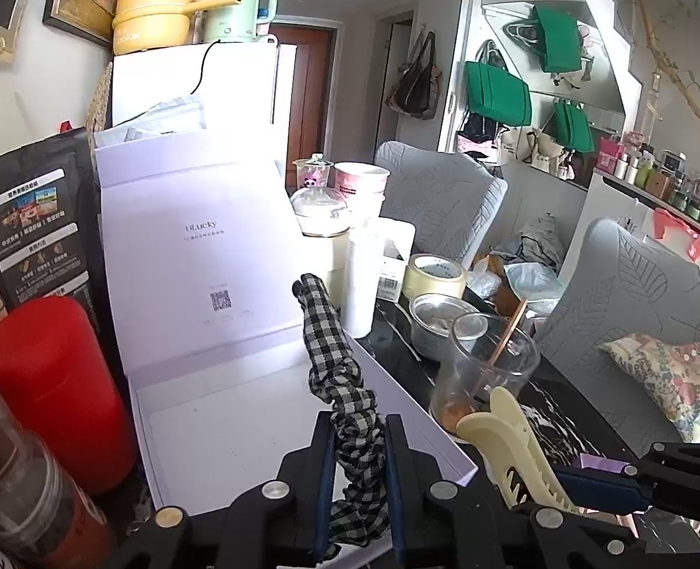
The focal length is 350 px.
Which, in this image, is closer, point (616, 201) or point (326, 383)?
point (326, 383)

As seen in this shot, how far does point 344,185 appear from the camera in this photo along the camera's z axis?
52.0cm

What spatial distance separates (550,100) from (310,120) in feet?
8.235

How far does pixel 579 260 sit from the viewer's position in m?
0.563

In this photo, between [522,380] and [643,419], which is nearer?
[522,380]

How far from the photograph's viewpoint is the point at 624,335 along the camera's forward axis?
46.6 cm

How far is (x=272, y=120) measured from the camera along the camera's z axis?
91.1 cm

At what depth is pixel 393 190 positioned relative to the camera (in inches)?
35.00

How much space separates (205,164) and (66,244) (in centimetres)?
19.5

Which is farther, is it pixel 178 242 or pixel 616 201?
pixel 616 201

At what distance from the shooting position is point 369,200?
20.89 inches

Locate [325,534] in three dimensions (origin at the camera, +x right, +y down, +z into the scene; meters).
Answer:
(-0.006, 0.058, 0.067)

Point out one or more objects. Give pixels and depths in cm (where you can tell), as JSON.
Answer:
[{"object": "black-and-white checked scrunchie", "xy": [332, 357], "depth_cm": 11.6}, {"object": "open white box", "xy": [221, 431], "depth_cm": 28.9}, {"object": "red canister", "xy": [50, 391]}]

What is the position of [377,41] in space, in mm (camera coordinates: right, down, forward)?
(233, -2201, 2576)

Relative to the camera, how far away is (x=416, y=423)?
280 millimetres

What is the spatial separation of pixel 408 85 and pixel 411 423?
223.8cm

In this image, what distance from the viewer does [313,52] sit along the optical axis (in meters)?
3.167

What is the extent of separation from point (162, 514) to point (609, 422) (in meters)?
0.638
